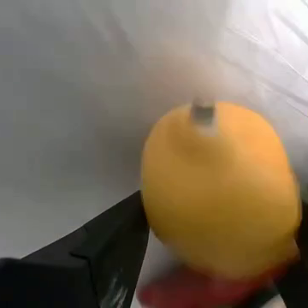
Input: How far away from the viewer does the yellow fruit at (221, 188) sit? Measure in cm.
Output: 7.6
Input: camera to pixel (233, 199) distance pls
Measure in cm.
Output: 7.5
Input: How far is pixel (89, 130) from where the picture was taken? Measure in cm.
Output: 10.5
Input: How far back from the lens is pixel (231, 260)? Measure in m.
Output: 0.078
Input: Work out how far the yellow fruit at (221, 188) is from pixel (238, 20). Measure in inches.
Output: 2.2
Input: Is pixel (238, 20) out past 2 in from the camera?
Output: Yes.
